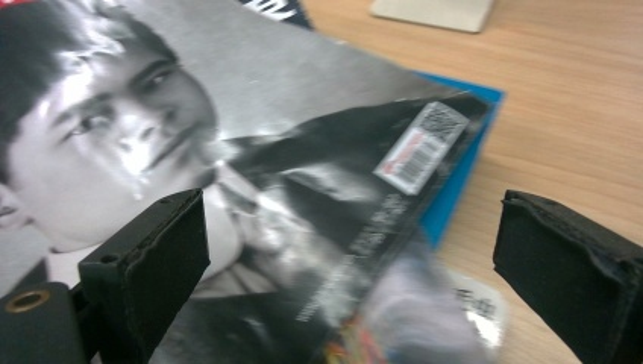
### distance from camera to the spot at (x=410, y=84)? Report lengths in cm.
about 13cm

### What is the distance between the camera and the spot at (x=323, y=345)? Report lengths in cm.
about 9cm

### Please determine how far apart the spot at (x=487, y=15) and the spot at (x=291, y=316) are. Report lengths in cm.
about 23cm

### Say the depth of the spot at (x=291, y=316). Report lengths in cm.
about 10cm

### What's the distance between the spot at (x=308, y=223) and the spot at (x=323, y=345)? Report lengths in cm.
about 4cm

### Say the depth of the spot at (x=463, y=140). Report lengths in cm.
about 12cm

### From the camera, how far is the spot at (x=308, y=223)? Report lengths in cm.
about 11cm

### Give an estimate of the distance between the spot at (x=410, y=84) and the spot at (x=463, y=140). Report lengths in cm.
about 3cm

